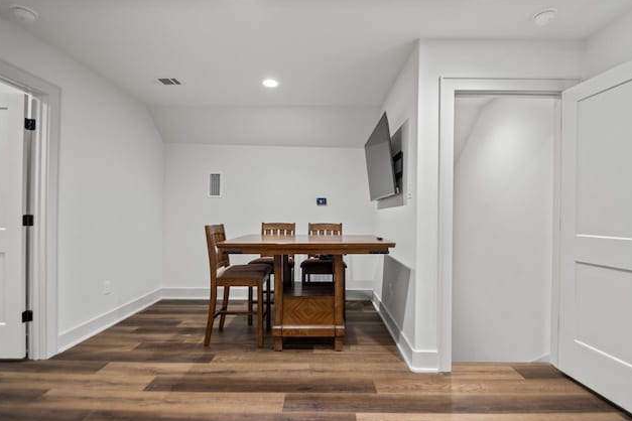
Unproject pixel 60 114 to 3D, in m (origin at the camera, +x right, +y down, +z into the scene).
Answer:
(-1.99, -0.75, 2.54)

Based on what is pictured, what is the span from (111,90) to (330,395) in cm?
336

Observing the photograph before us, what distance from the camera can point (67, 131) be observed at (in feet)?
8.54

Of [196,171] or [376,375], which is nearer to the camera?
[376,375]

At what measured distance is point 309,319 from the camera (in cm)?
262

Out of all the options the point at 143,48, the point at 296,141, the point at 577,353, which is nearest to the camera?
the point at 577,353

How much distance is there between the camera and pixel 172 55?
8.58 feet

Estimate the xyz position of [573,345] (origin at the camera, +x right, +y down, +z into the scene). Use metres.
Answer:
(1.72, 0.91, 2.17)

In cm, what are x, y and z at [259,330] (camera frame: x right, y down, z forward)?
(-46, 99, 265)

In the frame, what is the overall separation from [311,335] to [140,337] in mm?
1560

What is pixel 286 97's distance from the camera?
3519 mm

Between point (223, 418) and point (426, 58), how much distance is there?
2597 mm

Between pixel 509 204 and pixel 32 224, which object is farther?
pixel 509 204

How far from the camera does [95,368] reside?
7.50ft

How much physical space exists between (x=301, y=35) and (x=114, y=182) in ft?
7.67

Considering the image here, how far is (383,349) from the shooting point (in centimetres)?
263

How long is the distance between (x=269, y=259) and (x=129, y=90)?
2360 mm

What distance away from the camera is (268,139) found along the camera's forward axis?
4293mm

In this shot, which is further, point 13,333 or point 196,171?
point 196,171

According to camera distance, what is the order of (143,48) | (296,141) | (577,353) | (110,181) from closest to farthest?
(577,353) → (143,48) → (110,181) → (296,141)

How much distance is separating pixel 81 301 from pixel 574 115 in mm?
4042

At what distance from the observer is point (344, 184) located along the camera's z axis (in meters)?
4.42

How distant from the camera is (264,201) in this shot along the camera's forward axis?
4.40 metres
